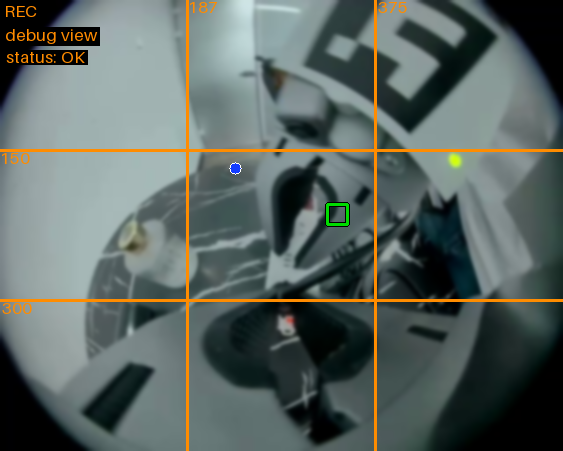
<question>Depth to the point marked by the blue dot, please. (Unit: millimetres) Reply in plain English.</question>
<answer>The estimated depth of the point marked by the blue dot from the camera is 289 millimetres.</answer>
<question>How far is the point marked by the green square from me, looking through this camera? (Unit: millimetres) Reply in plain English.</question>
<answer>From the lens, the point marked by the green square is about 82 millimetres away.</answer>
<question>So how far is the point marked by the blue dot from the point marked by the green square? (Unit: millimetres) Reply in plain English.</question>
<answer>A string stretched from the point marked by the blue dot to the point marked by the green square would measure 282 millimetres.</answer>
